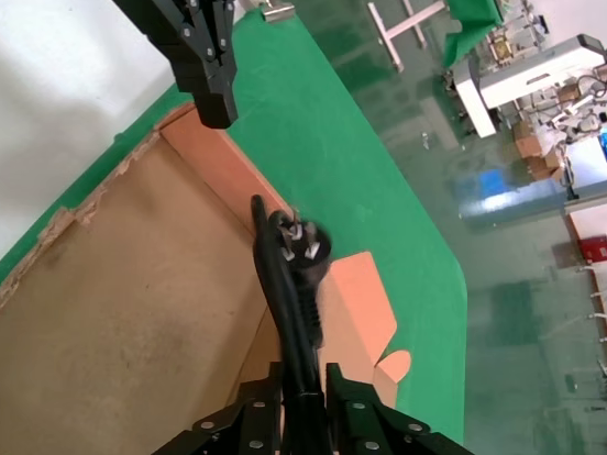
range to the spot at pixel column 356, row 11 = 2.92 meters
the spot at pixel column 508, row 397-the spot at pixel column 527, row 274 closer to camera = the spot at pixel column 508, row 397
the spot at pixel column 527, row 274 → the spot at pixel column 479, row 435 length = 2.06 meters
the spot at pixel column 479, row 435 distance to camera = 2.45 meters
the spot at pixel column 232, row 161 to the spot at pixel column 508, row 397 straight line = 3.21 meters
sensor-to-spot at pixel column 370, row 146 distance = 0.63 meters
sensor-to-spot at pixel column 232, row 161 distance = 0.34 meters
